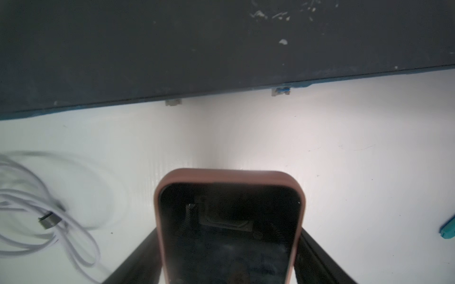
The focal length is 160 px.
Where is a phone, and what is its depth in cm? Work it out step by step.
Position in the image: (229, 216)
Edges: (157, 226), (301, 226)
Size in pixels = 301 - 157 = 144 px
True size ≈ 7.2 cm
Distance = focal length · true size / size in pixels = 160 · 7.2 / 144 = 8.0 cm
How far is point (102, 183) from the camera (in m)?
0.178
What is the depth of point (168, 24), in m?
0.106
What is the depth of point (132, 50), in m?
0.108
